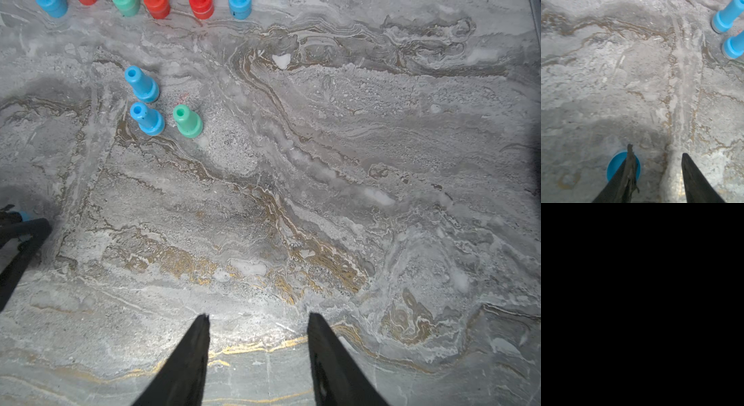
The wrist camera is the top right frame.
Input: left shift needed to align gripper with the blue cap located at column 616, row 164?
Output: Yes.
